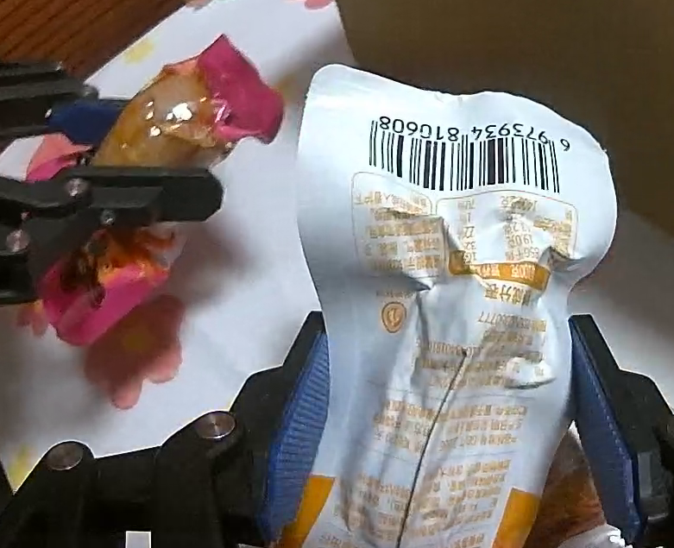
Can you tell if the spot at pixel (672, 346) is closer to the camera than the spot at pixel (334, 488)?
No
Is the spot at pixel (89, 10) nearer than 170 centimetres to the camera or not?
Yes
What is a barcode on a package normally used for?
It is scanned to identify the product, such as at a shop checkout.
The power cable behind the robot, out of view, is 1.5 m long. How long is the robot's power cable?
The power cable is 1.5 m long.
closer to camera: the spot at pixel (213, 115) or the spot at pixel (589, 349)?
The spot at pixel (589, 349)
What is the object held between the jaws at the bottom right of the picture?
A white printed food packet
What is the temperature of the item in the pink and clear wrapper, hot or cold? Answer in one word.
Unknown
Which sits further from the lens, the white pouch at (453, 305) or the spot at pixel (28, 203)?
The spot at pixel (28, 203)
